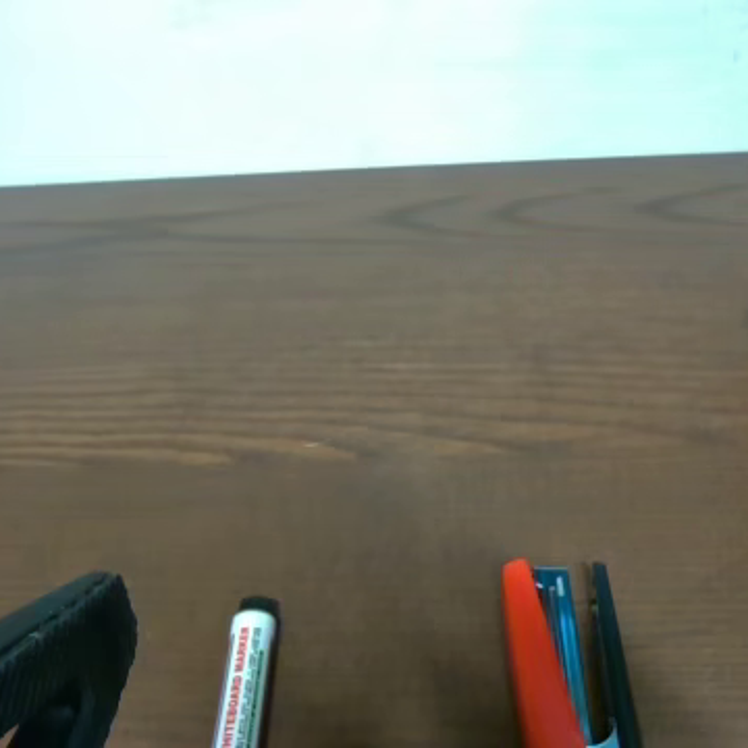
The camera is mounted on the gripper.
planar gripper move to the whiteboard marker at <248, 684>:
left by 65 millimetres / down by 123 millimetres
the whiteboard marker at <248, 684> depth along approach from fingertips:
88 millimetres
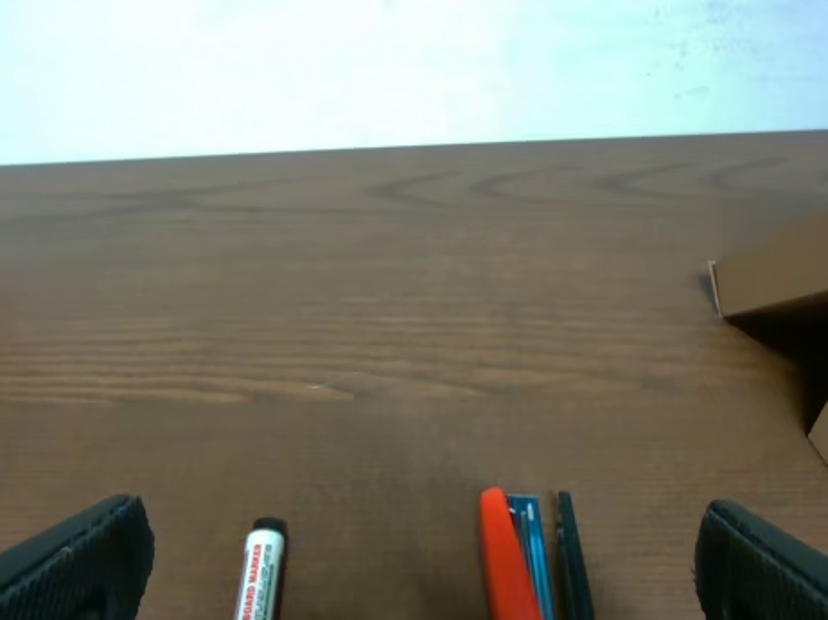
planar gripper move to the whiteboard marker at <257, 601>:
left by 61 millimetres / down by 125 millimetres
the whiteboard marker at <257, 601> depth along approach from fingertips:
86 millimetres
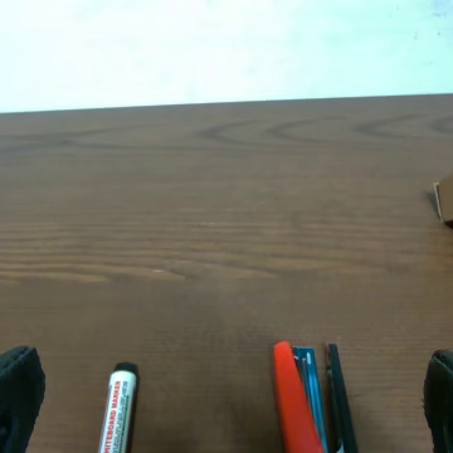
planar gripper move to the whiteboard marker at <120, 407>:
left by 62 millimetres / down by 123 millimetres
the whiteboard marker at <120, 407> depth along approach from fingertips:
93 millimetres
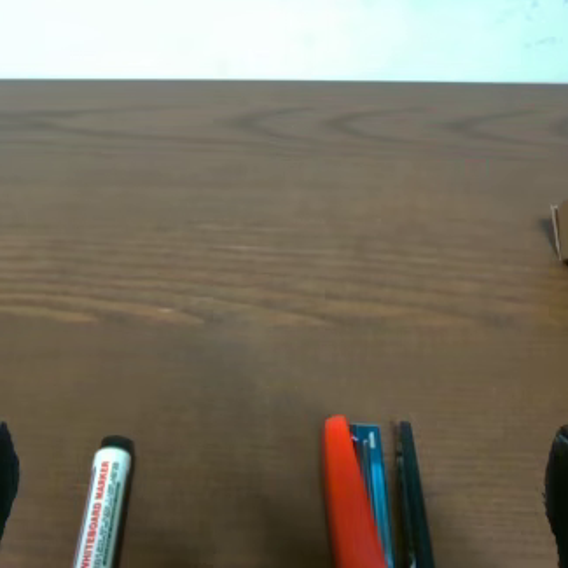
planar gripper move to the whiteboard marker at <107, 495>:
left by 68 millimetres / down by 120 millimetres
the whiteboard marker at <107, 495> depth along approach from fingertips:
95 millimetres
